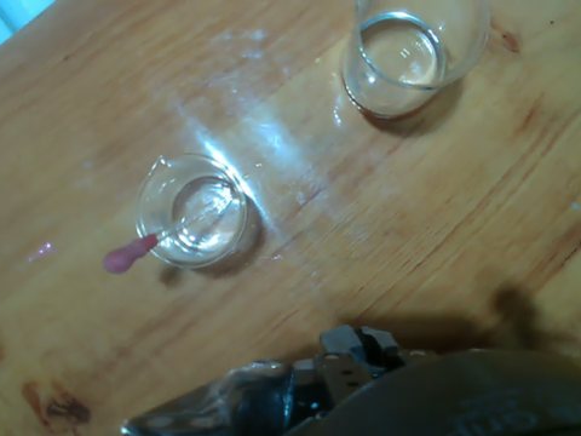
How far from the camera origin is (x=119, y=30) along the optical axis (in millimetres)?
429

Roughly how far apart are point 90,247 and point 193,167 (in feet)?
0.337

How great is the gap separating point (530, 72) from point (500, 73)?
0.90 inches

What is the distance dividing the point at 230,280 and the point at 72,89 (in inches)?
7.74

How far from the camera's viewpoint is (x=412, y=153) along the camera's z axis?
43.1cm

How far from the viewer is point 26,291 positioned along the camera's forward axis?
1.386 feet

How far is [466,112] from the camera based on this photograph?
43.3 cm

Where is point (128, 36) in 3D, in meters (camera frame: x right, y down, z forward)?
(-0.128, -0.143, 0.429)

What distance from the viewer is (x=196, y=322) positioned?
0.425 m

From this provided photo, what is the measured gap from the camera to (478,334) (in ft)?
1.409

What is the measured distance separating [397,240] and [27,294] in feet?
0.963

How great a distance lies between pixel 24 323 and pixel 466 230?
0.352 metres

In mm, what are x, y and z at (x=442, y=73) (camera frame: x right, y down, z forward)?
(112, -107, 416)

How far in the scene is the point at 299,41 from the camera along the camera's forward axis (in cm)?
43.1

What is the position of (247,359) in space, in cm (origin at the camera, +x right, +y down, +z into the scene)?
(-3.4, 11.0, 42.6)

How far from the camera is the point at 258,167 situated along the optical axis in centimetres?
42.9

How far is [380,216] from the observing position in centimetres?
42.9

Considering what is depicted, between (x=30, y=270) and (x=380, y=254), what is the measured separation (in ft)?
0.902
